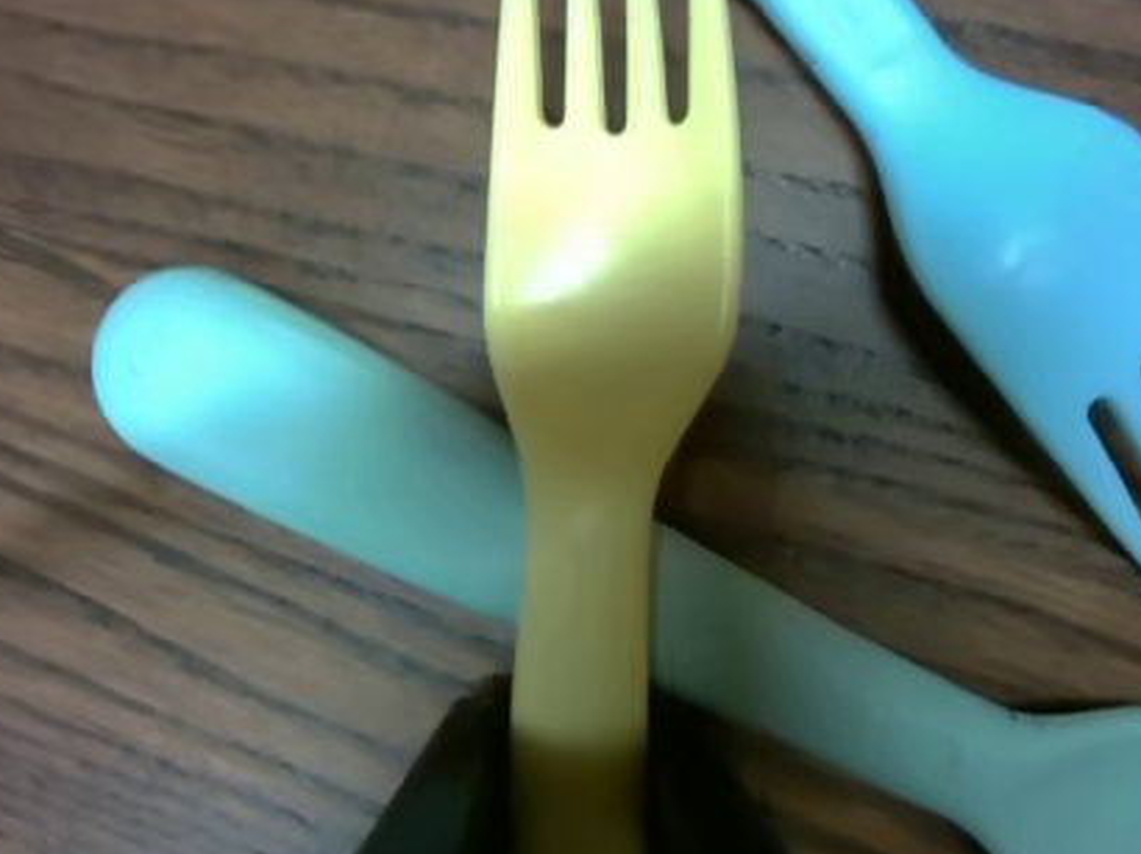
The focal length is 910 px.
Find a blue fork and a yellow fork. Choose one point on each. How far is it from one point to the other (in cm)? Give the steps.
Blue fork: pixel (1056, 237), depth ≈ 8.6 cm
Yellow fork: pixel (608, 321), depth ≈ 8.9 cm
Gap in the image plane ≈ 4.3 cm
Depth gap = 8.9 - 8.6 = 0.3 cm
Total distance = sqrt(gap in the image plane^2 + depth gap^2) = sqrt(4.3^2 + 0.3^2) = 4.3 cm
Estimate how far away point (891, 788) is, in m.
0.096
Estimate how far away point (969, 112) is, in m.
0.090
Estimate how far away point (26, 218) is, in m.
0.105
